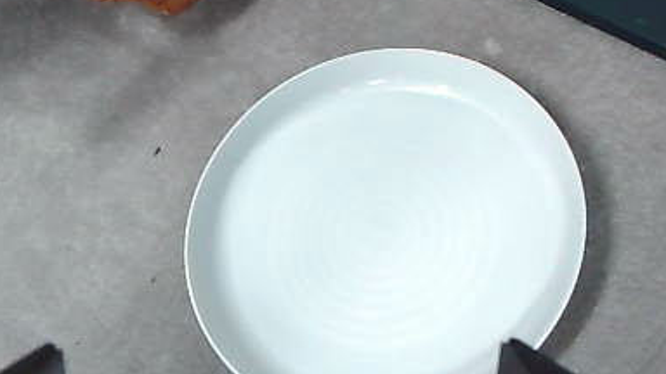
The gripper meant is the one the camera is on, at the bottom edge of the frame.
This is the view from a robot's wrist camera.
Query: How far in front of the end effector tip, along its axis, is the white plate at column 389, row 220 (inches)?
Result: 9.2in.
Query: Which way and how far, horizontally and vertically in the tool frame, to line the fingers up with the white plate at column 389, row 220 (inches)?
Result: It's 2.0in right and 3.2in down.
